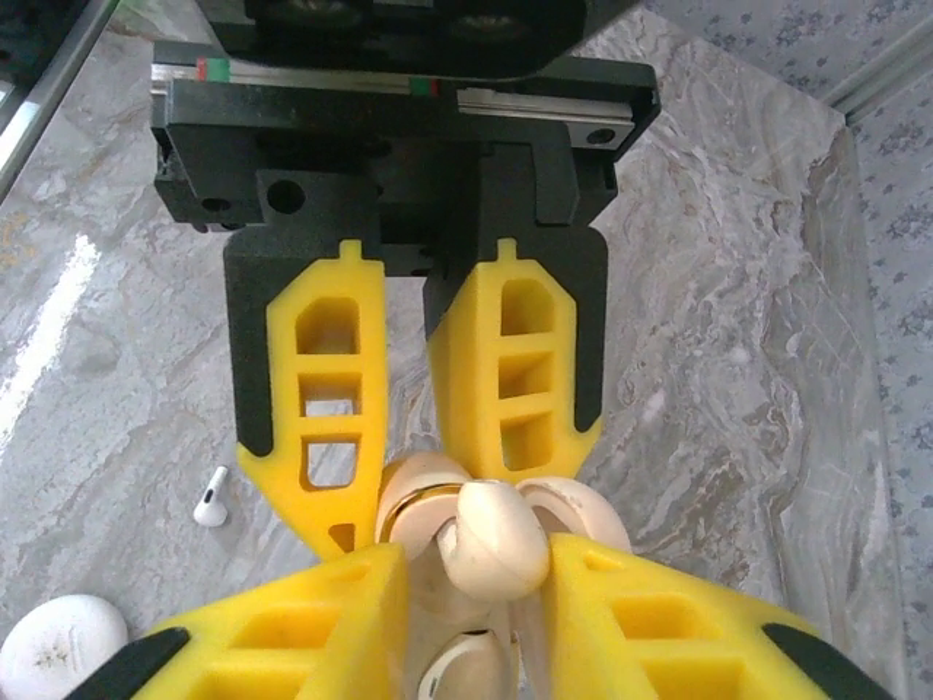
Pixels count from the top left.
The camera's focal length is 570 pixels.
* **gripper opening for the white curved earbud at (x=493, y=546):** 0.7 in
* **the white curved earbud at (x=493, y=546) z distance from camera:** 3.5 in
